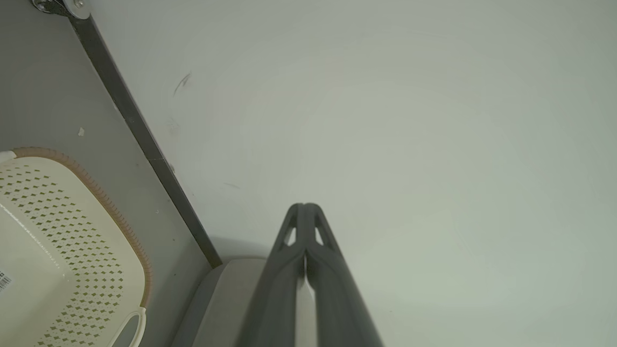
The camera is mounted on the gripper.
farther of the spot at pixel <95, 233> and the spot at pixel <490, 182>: The spot at pixel <490, 182>.
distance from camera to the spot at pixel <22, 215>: 35.6 cm.
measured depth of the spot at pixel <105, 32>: 47.2 cm.
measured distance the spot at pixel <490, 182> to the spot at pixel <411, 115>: 25.3 cm.
